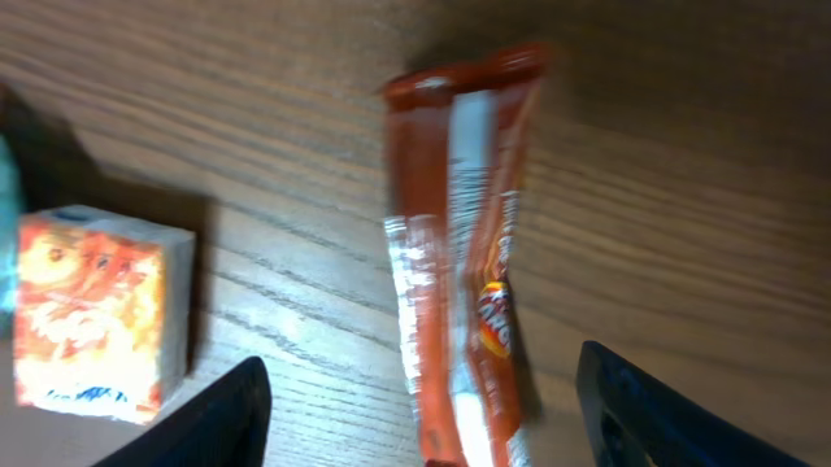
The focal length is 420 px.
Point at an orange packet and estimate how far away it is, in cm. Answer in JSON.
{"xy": [105, 261], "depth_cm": 15.1}
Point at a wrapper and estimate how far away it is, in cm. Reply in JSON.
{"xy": [460, 104], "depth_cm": 14.3}
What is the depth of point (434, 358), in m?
0.163
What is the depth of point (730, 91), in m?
0.150
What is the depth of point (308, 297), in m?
0.180
